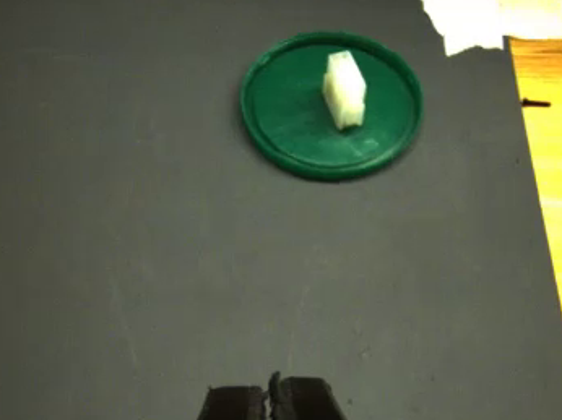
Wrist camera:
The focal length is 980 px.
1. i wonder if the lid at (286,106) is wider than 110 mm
no
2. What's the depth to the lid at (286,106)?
Its depth is about 40.0 cm.
